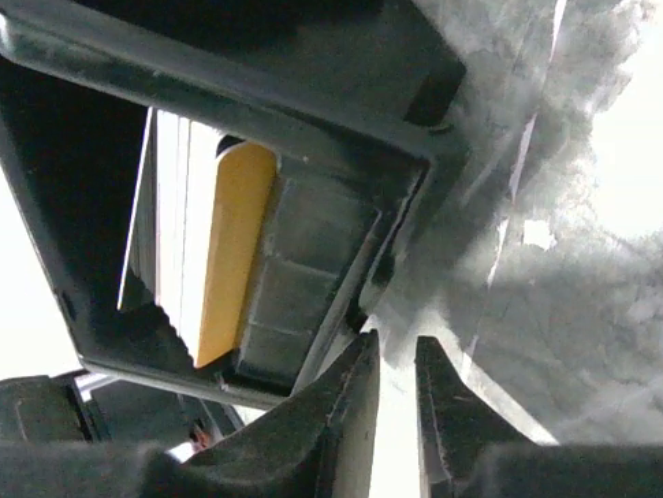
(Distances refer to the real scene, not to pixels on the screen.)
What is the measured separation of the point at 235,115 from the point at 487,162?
0.06 metres

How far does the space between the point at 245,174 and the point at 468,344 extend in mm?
73

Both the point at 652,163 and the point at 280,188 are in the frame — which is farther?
the point at 280,188

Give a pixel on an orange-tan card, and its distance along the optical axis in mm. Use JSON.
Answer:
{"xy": [234, 249], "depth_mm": 130}

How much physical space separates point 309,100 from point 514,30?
4.4 centimetres

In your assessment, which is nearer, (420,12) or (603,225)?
(603,225)

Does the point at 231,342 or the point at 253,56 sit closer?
the point at 253,56

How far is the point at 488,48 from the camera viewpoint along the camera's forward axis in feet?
0.37

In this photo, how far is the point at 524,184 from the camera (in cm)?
11.6

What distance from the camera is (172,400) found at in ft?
1.44

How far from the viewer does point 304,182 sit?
0.11m

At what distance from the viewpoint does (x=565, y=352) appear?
11.8cm

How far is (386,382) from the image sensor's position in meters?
0.19

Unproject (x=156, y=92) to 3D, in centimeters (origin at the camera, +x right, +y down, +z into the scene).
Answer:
(-2.4, -2.2, 8.8)

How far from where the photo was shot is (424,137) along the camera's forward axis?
95 millimetres

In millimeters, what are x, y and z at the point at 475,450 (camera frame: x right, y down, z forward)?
(19, 26, 74)

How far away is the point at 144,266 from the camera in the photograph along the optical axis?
164mm

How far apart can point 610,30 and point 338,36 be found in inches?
1.90
